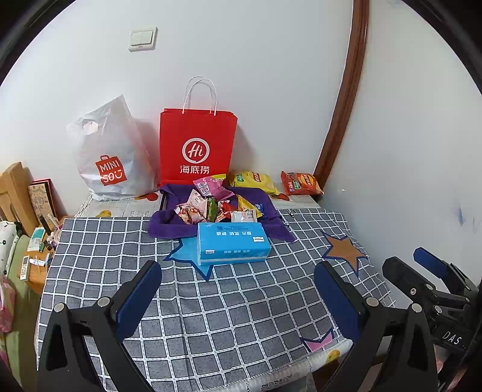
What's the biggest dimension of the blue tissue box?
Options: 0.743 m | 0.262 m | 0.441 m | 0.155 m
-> 0.155 m
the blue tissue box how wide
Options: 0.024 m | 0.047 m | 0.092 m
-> 0.092 m
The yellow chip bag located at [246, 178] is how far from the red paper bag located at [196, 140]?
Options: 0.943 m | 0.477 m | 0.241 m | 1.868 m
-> 0.241 m
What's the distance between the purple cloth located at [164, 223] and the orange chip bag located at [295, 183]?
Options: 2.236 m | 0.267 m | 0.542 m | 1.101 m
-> 0.542 m
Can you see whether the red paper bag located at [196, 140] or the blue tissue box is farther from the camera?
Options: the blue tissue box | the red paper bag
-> the red paper bag
